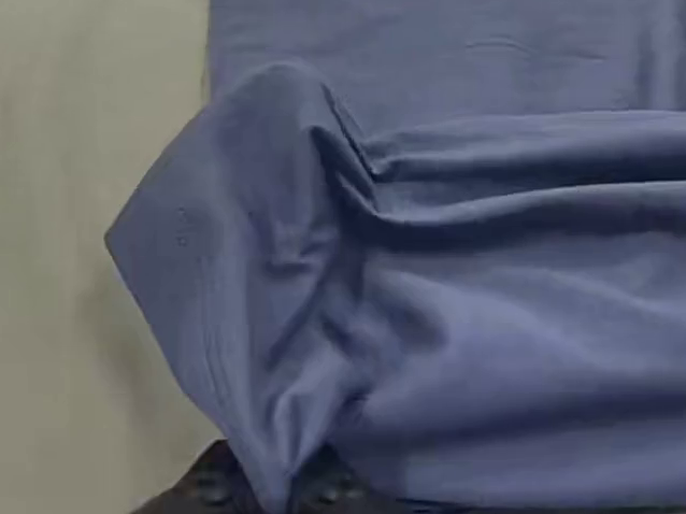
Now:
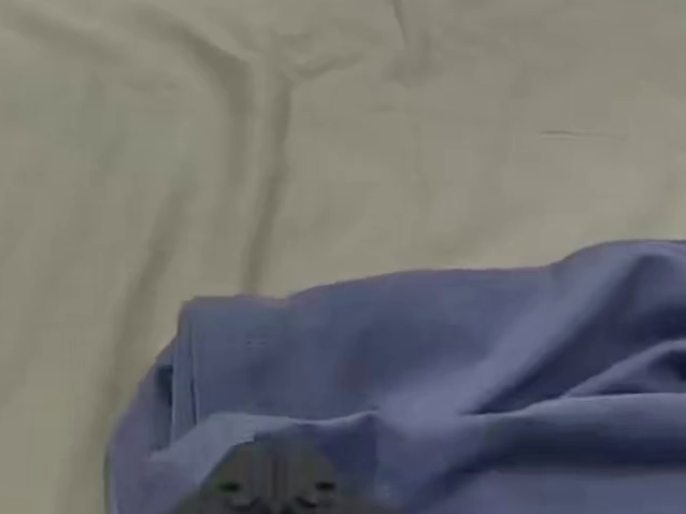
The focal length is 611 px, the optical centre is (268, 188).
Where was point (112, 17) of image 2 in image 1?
out of view
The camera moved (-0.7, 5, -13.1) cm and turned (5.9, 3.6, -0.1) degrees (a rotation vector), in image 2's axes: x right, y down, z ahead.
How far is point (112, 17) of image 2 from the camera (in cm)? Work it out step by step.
In image 1: out of view, so can't triangulate
Depth ≈ 43.7 cm
